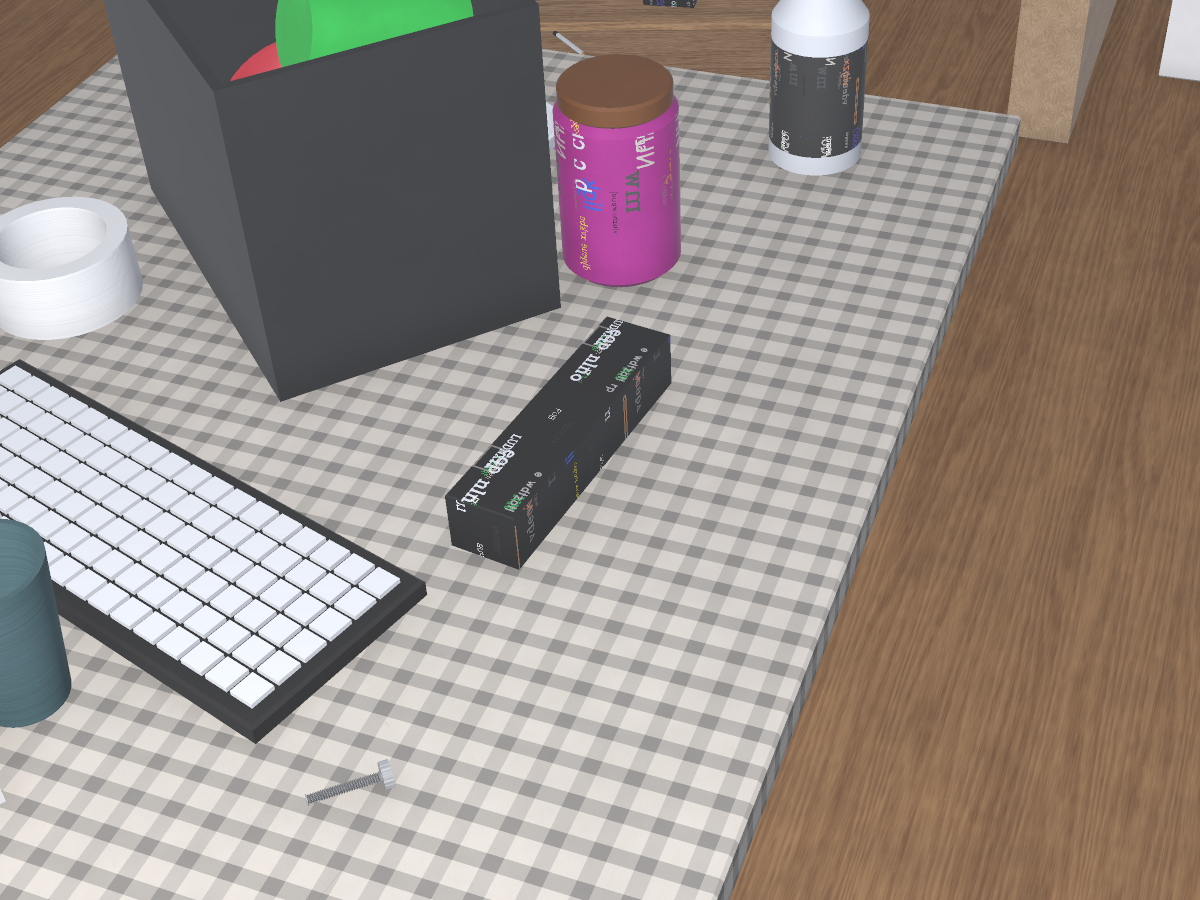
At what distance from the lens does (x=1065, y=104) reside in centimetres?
276.9

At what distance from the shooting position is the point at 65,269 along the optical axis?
43.69 inches

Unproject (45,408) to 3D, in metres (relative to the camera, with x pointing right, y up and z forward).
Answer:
(-0.347, 0.026, 1.050)

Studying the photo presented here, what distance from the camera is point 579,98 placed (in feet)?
3.511

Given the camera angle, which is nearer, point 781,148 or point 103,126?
point 781,148

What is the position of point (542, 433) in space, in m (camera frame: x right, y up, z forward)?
(-0.033, 0.010, 0.971)

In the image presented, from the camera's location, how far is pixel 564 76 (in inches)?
43.06

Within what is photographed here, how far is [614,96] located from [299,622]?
39.9 centimetres

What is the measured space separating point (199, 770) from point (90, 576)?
0.490 feet

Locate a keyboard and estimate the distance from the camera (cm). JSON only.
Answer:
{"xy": [187, 559], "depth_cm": 93.7}

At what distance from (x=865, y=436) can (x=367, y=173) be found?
33.9 centimetres

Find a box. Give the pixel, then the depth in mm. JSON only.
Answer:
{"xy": [558, 443], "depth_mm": 963}

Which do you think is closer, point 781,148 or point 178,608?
point 178,608

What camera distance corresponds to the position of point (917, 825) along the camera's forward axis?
177.5 cm

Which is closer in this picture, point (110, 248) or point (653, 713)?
point (653, 713)

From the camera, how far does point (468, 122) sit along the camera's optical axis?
101.6 centimetres

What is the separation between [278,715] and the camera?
858 millimetres

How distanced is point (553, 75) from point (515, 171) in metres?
0.360

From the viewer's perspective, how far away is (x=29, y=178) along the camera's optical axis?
1296mm
